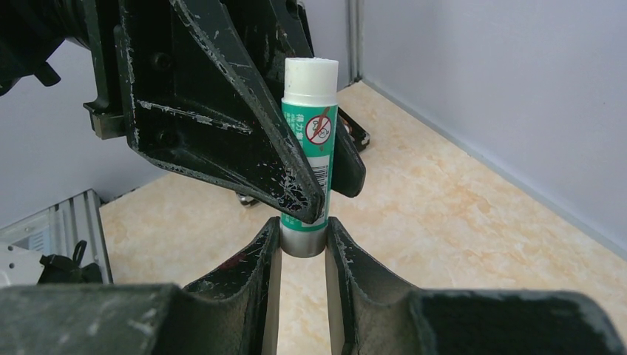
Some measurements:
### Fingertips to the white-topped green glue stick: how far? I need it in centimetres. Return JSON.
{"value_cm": 7}

